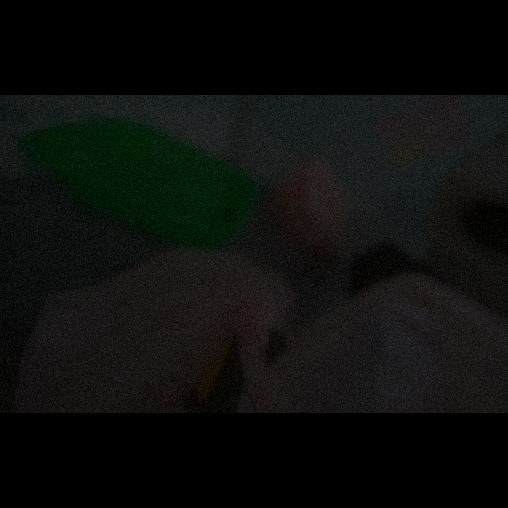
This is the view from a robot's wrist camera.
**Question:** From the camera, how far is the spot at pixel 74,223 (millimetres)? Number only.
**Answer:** 328

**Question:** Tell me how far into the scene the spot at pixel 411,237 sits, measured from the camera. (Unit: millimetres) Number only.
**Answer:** 556

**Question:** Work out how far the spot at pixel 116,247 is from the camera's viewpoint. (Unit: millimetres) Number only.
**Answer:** 326

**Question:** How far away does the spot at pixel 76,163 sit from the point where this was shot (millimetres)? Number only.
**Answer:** 364

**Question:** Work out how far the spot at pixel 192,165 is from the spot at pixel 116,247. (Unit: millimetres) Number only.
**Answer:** 283

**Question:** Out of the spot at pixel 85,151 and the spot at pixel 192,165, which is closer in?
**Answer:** spot at pixel 85,151

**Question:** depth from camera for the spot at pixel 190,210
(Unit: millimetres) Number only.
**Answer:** 457

